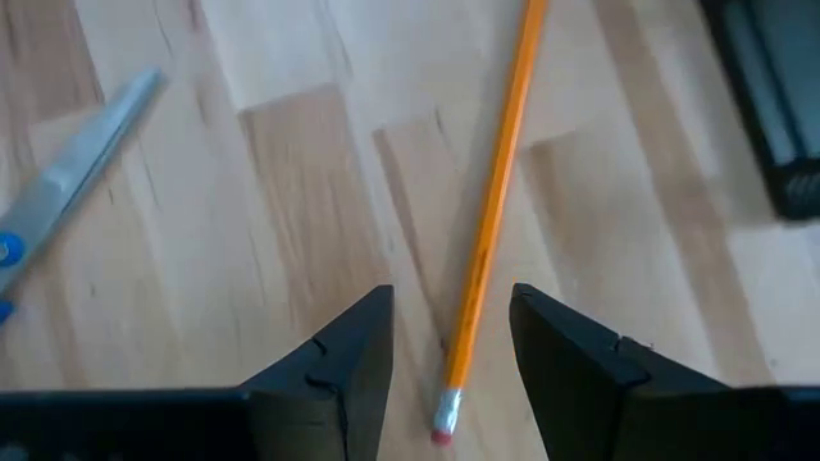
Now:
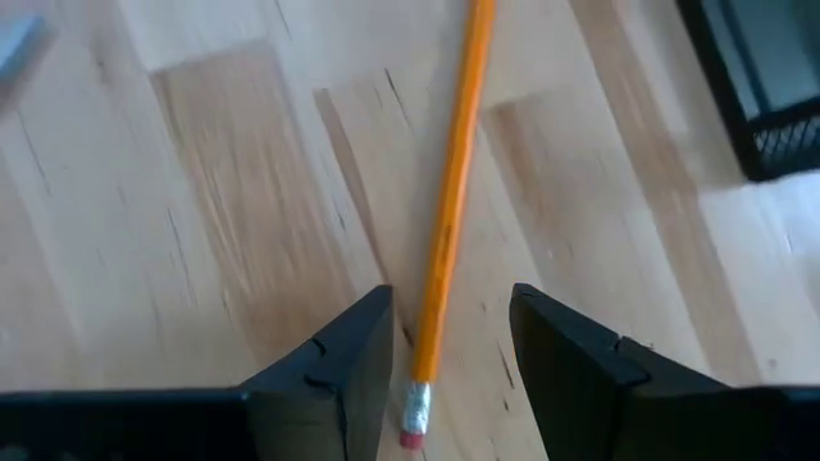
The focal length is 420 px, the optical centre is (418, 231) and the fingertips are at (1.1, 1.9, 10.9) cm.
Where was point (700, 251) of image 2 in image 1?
[723, 284]
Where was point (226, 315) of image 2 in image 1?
[290, 314]
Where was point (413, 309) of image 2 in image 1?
[449, 324]
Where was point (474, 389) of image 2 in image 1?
[498, 396]
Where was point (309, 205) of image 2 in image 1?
[363, 227]
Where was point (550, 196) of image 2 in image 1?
[578, 229]
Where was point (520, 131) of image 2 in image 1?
[554, 169]
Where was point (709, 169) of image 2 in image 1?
[738, 211]
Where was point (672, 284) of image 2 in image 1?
[692, 311]
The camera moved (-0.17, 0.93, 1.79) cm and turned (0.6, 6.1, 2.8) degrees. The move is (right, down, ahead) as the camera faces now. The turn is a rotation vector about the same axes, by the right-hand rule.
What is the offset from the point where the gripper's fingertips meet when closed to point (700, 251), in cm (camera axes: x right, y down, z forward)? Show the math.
Match in image 1: (723, 284)
Lens distortion: small
Without the rotation = (723, 284) rotated by (-0.6, -6.1, -2.8) degrees = (662, 272)
Parallax in x = 662 - 700 = -38 px
Pixels from centre = 662 - 418 = 244 px
Depth = (focal length × move right - pixels from centre × move ahead) / parallax = (420 × (-0.17) - 244 × 1.79) / (-38) = (-71.4 - 436.76) / (-38) = -508.16 / (-38) = 13.4 cm
Right of the camera = (x - centre x) × depth / focal length = (700 - 418) × 13.4 / 420 = 9.0 cm
Down from the camera = (y - centre y) × depth / focal length = (251 - 231) × 13.4 / 420 = 0.6 cm
Offset = (right, down, depth) - fingertips = (9.0, 0.6, 13.4) - (1.1, 1.9, 10.9) = (7.9, -1.3, 2.5) cm
Between the fingers? no
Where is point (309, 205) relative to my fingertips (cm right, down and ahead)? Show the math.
Match in image 1: (363, 227)
Lens distortion: small
Without the rotation = (363, 227) rotated by (-0.6, -6.1, -2.8) degrees = (317, 235)
Parallax in y = 235 - 205 = 30 px
Pixels from centre = 235 - 231 = 4 px
Depth = (focal length × move down - pixels from centre × move ahead) / parallax = (420 × 0.93 - 4 × 1.79) / 30 = (390.6 - 7.16) / 30 = 383.44 / 30 = 12.8 cm
Right of the camera = (x - centre x) × depth / focal length = (309 - 418) × 12.8 / 420 = -3.3 cm
Down from the camera = (y - centre y) × depth / focal length = (205 - 231) × 12.8 / 420 = -0.8 cm
Offset = (right, down, depth) - fingertips = (-3.3, -0.8, 12.8) - (1.1, 1.9, 10.9) = (-4.4, -2.7, 1.9) cm
Between the fingers? no
